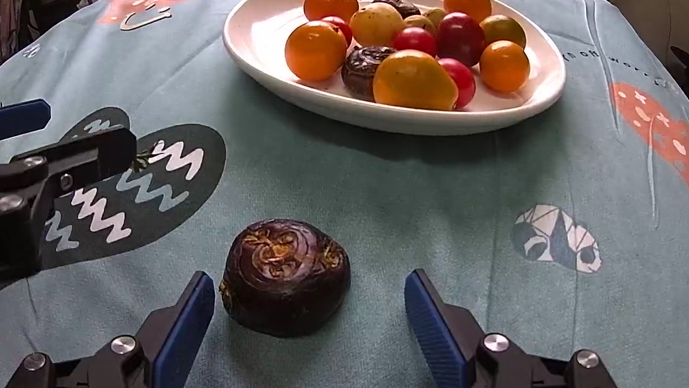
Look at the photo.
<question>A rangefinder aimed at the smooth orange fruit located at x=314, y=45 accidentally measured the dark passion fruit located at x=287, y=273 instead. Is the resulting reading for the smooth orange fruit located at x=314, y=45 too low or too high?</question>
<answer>too low</answer>
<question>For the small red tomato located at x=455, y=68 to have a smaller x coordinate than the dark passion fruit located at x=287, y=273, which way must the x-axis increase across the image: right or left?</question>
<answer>left</answer>
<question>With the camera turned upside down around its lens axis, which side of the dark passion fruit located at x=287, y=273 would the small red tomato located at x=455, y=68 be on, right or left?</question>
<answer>left</answer>
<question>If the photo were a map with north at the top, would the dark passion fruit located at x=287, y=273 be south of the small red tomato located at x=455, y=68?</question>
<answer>yes</answer>
